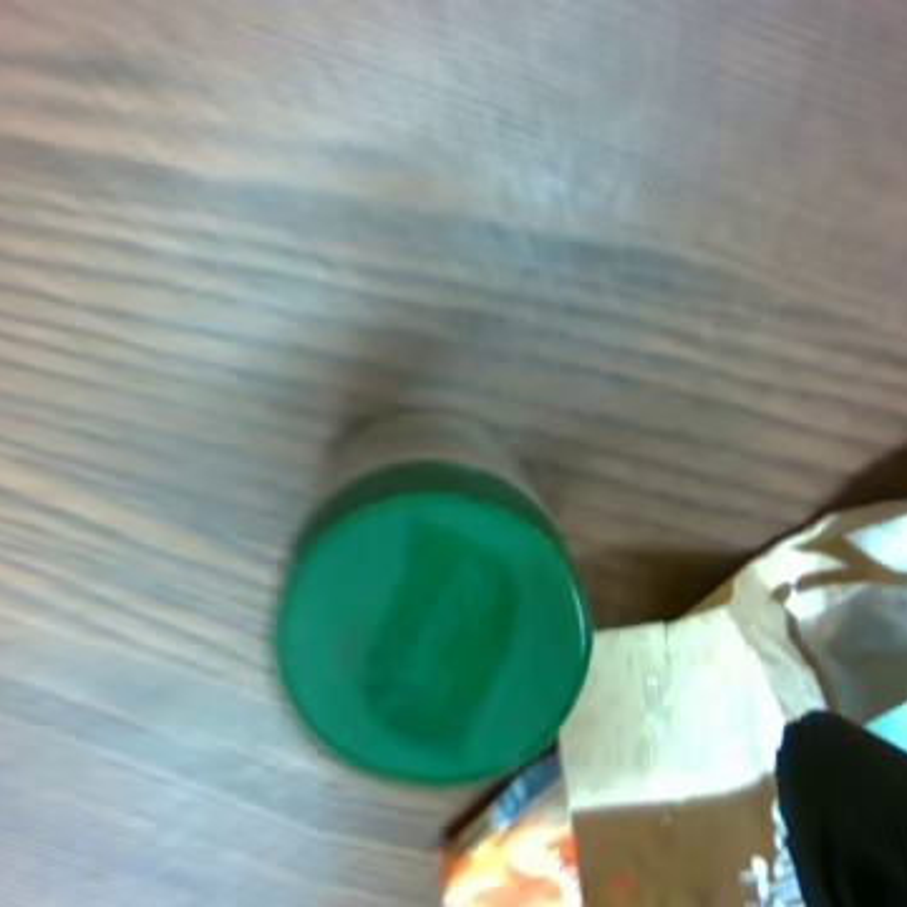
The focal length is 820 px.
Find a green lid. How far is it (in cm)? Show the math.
Location: (429, 633)
Edge pixels: (409, 783), (461, 467)
Span in the image = √((461 − 409)² + (783 − 467)²) = 320 px
Real span ≈ 6.8 cm
Depth = focal length × real span / span in the image = 820 × 6.8 / 320 = 17.4 cm
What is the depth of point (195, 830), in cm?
27.2
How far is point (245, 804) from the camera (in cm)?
27.0
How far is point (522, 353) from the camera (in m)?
0.232
